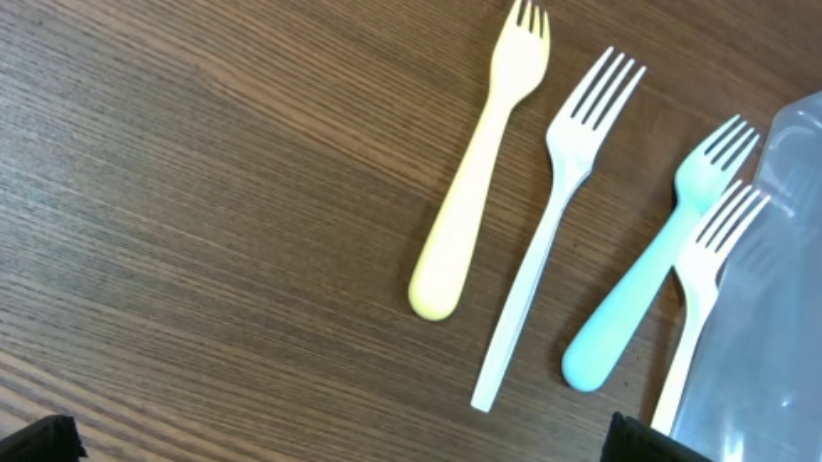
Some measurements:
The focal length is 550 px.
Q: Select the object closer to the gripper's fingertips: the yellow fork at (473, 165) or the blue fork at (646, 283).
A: yellow fork
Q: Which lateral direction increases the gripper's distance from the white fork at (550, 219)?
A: left
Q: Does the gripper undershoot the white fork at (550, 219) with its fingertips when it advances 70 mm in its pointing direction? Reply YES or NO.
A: YES.
